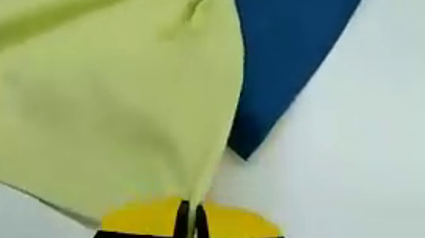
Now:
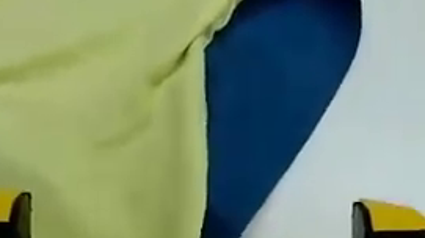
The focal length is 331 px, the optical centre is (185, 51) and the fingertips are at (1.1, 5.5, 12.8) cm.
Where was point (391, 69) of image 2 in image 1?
out of view
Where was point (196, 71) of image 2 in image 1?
out of view
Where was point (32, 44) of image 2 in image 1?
out of view
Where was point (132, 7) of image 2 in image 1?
out of view
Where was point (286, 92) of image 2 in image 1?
[309, 12]
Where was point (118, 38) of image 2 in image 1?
out of view
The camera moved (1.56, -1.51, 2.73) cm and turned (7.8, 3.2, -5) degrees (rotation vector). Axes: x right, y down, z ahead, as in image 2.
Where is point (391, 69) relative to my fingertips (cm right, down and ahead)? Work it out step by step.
Same point in image 1: out of view, so can't triangulate
Depth ≈ 19.9 cm
Right of the camera ≈ 14.4 cm
Down from the camera ≈ 1.3 cm
From the fingertips = (right, down, depth) - fingertips = (14.4, 1.3, 19.9) - (1.1, 5.5, 12.8) = (13.3, -4.2, 7.1) cm
Between the fingers? no
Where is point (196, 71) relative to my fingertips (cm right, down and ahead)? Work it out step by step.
Same point in image 1: out of view, so can't triangulate
Depth ≈ 21.0 cm
Right of the camera = (x - centre x) × depth / focal length = (196 - 185) × 21.0 / 331 = 0.7 cm
Down from the camera = (y - centre y) × depth / focal length = (71 - 51) × 21.0 / 331 = 1.3 cm
From the fingertips = (right, down, depth) - fingertips = (0.7, 1.3, 21.0) - (1.1, 5.5, 12.8) = (-0.4, -4.2, 8.2) cm
Between the fingers? no
